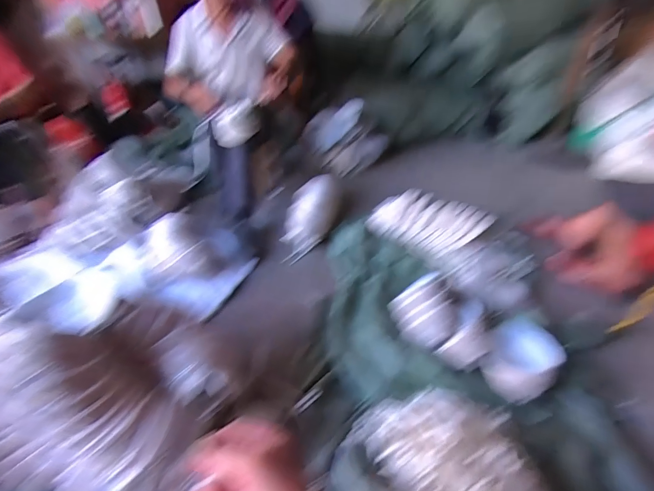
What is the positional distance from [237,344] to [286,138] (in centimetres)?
154.0

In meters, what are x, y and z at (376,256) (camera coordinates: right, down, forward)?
(0.201, 0.045, 1.337)

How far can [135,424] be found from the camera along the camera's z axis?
596mm

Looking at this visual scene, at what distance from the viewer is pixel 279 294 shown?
48.82 inches

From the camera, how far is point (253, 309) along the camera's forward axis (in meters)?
1.163

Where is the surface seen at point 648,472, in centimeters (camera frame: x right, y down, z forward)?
(70.2, 49.5, 71.6)

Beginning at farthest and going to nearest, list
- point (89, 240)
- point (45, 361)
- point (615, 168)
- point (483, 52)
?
point (483, 52) > point (89, 240) > point (615, 168) > point (45, 361)

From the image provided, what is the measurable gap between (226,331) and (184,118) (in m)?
1.735

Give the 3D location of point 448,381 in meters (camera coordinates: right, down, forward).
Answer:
(0.317, 0.355, 0.858)

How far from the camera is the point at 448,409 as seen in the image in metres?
0.771

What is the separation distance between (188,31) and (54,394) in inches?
64.60

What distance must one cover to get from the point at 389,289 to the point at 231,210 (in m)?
0.888

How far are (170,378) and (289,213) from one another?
1042 millimetres

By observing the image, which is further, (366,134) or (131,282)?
(366,134)

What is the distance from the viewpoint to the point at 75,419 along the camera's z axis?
554mm

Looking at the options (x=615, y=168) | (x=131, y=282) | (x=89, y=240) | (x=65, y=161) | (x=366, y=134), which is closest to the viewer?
(x=615, y=168)

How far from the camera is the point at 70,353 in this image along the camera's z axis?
56.4 centimetres

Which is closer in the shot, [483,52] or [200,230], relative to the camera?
[200,230]

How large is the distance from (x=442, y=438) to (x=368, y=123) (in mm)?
1813

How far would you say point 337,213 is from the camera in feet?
4.976

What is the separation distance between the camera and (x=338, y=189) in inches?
62.73

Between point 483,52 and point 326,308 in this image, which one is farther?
point 483,52

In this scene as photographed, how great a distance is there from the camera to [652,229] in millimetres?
1038
